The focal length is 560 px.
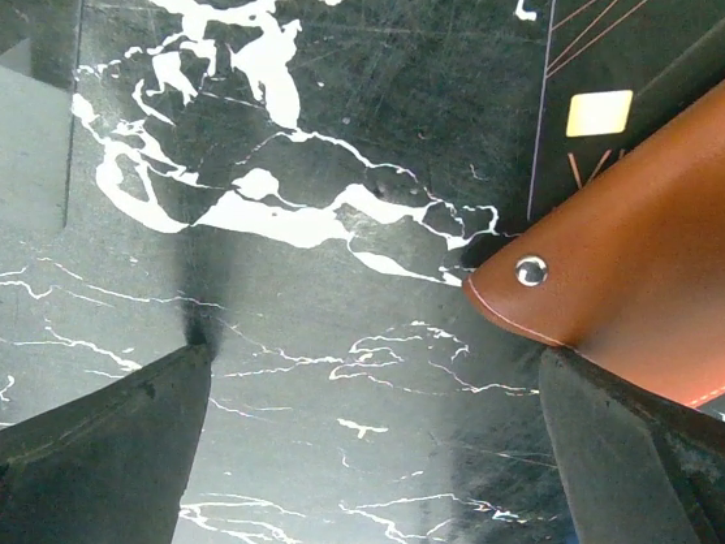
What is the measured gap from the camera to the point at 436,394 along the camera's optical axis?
0.16 meters

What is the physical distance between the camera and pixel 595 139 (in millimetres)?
107

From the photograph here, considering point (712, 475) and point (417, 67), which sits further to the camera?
point (417, 67)

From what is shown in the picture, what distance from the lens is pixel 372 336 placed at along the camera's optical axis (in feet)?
0.48

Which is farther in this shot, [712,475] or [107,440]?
[107,440]

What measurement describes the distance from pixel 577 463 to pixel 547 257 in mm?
45

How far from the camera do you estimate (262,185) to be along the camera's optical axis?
0.373 ft

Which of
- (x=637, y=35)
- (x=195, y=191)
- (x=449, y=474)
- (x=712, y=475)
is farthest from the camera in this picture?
(x=449, y=474)

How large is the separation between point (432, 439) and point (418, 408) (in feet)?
0.06

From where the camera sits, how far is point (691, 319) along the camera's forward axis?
121 millimetres

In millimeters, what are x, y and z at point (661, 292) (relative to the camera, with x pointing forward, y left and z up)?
(117, -64, -4)

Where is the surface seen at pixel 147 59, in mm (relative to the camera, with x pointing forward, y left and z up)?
(96, 36, 36)

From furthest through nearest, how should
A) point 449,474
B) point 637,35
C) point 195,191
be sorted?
1. point 449,474
2. point 195,191
3. point 637,35

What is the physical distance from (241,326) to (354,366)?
0.108 feet

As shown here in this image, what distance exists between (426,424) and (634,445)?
0.291ft

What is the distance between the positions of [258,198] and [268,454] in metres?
0.10

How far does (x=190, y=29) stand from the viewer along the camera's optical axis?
0.09 metres

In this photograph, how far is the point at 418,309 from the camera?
5.46 inches

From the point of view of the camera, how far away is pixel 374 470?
7.66 inches

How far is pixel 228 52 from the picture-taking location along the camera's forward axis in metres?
0.10

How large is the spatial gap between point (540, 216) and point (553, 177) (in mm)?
10

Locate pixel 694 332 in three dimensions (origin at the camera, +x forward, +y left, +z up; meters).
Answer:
(0.124, -0.075, -0.014)
